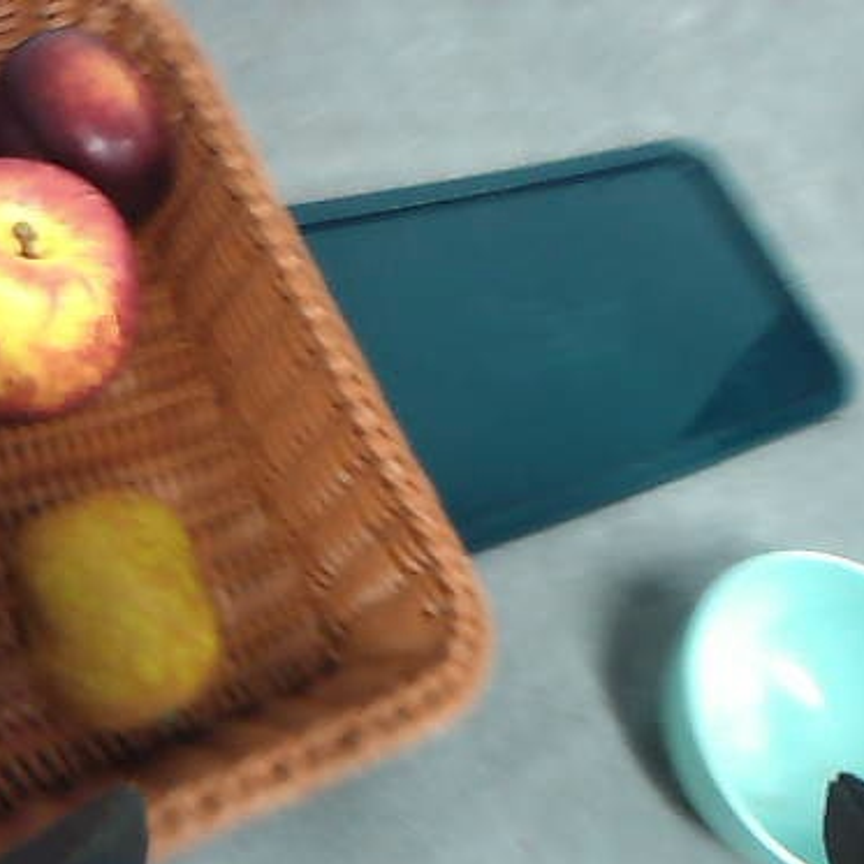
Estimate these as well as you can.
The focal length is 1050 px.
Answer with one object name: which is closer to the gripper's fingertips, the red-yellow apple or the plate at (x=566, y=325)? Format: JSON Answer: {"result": "red-yellow apple"}
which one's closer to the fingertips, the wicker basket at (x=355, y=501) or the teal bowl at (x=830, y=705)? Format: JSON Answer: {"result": "wicker basket"}
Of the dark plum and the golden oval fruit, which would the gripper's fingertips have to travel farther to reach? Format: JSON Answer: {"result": "dark plum"}
